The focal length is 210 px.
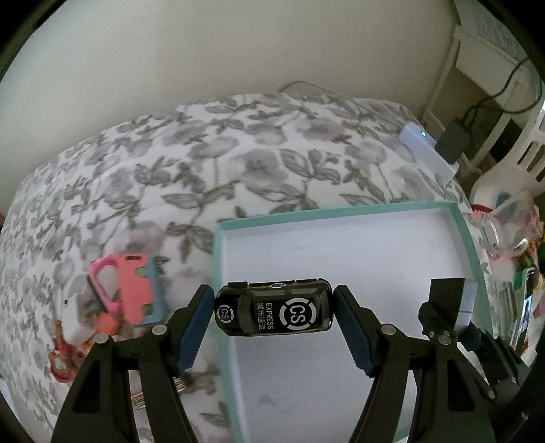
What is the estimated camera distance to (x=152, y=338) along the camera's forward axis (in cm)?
6.2

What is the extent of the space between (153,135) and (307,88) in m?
0.304

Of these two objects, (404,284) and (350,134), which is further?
(350,134)

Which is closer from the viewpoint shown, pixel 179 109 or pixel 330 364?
pixel 330 364

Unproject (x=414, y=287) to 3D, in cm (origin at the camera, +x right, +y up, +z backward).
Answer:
(14.8, -5.5, -17.6)

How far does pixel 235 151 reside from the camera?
257 mm

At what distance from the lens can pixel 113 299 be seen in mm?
176

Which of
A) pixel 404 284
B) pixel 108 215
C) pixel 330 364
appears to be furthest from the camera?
pixel 108 215

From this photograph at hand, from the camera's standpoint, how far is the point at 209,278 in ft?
0.617

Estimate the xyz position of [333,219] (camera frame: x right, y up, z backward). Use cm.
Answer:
(6.0, 1.3, -19.5)

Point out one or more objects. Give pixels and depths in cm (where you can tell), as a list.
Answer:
- shallow teal-rimmed white tray (341, 213): 18.9 cm
- white block (73, 317)
- black toy car (274, 312): 9.8 cm

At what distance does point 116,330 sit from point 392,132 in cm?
47.9

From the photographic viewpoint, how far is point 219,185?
231 millimetres

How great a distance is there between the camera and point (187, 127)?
0.947 ft

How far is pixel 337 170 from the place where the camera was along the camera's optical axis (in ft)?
0.794

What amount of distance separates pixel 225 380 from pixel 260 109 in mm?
362

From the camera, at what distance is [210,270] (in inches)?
7.52

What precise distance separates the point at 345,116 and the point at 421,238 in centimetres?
23.2
